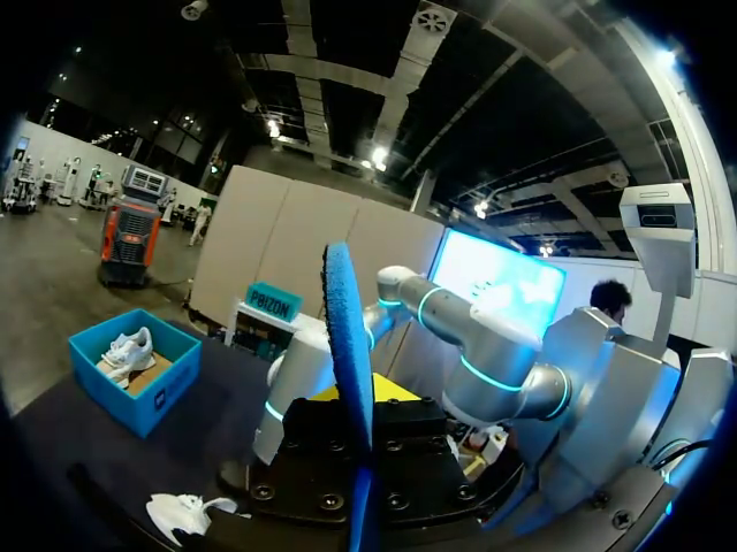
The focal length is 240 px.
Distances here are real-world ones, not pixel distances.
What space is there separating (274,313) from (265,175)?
1.506m

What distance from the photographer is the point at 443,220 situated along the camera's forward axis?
708.5cm

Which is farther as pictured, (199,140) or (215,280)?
(199,140)

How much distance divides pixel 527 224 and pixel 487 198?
1.521 metres

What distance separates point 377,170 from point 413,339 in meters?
5.771

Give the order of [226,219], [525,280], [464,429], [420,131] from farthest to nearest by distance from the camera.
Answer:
[420,131] → [226,219] → [464,429] → [525,280]

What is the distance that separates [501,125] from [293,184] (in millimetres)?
3835

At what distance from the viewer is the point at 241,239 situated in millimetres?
2283

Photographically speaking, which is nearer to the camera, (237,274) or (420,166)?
(237,274)

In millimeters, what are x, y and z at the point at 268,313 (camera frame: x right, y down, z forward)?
(-735, 239, 1719)

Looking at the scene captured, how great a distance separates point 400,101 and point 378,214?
319.4 cm

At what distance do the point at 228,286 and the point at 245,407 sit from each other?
2.043m

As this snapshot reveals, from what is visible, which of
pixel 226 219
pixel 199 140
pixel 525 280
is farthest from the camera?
pixel 199 140

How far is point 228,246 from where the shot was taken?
7.507 feet

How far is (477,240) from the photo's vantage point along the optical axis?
179.3 cm

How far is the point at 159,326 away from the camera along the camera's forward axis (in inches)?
23.47

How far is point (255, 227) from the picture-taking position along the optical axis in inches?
89.56

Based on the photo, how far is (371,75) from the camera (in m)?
3.160

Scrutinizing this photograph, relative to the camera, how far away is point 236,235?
2.280 meters

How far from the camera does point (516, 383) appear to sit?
300 mm

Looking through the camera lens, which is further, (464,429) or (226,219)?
(226,219)

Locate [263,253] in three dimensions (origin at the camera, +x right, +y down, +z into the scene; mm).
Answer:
(-1042, -283, 2287)

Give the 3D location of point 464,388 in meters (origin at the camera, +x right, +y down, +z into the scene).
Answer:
(0.152, 0.165, 0.330)
